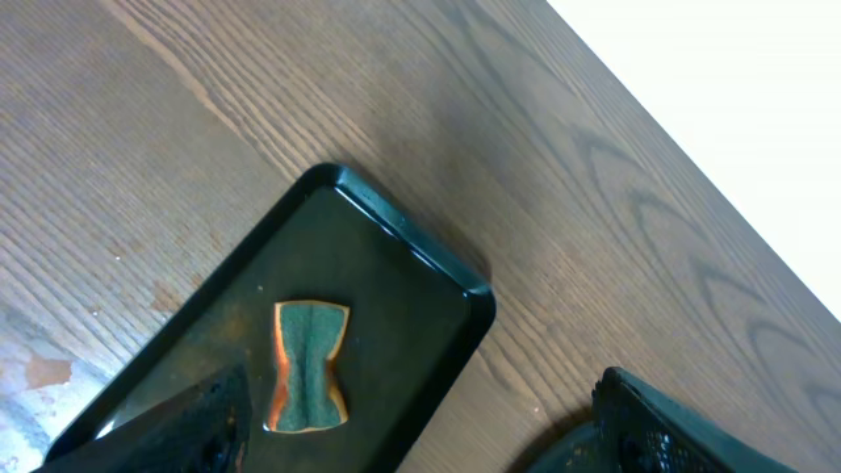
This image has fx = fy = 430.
Lining up with the sponge at 308,409 — what's the left/right and up/down move for the gripper? The move is 3.2 in left and 6.7 in down.
How far should the end effector advance along its axis to be level with the rectangular tray at 334,248? Roughly 9.6 in.
How far forward along the tool axis does the sponge at 308,409 sit relative to the gripper's fingertips? About 5.8 in.
The rectangular tray at 334,248 left of the gripper? yes
